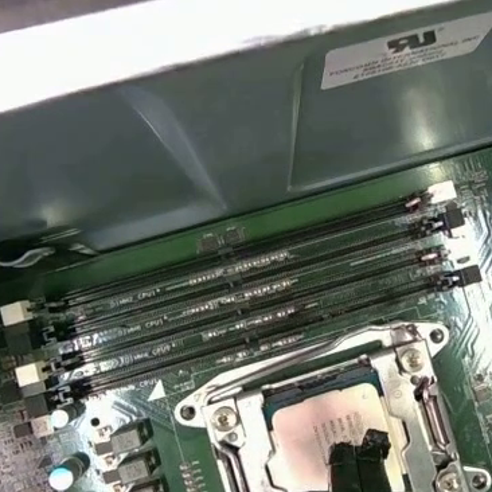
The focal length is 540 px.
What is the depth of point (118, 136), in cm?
9.6
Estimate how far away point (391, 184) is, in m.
0.201
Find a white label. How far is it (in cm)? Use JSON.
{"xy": [410, 49], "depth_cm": 9.1}
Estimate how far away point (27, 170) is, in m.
0.101
